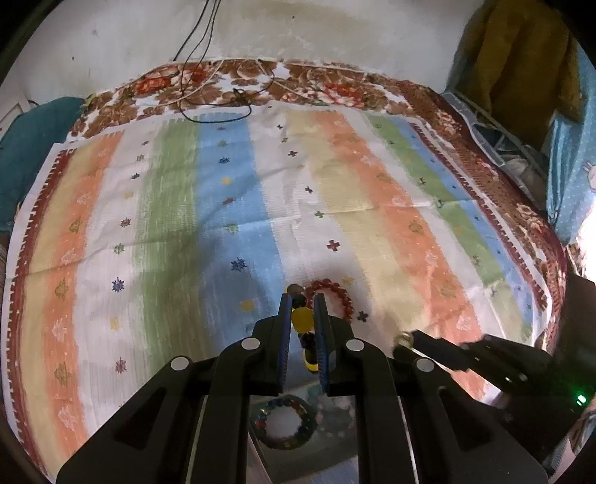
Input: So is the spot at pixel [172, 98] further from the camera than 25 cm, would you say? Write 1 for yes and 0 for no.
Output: 1
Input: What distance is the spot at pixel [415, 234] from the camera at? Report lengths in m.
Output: 0.401 m
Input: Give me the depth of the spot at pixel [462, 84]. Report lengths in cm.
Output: 76.7 cm
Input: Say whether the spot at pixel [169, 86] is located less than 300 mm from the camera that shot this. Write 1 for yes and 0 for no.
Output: 0
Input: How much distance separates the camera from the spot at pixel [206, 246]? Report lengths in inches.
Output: 12.2 in
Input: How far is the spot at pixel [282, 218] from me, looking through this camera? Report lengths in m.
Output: 0.358 m
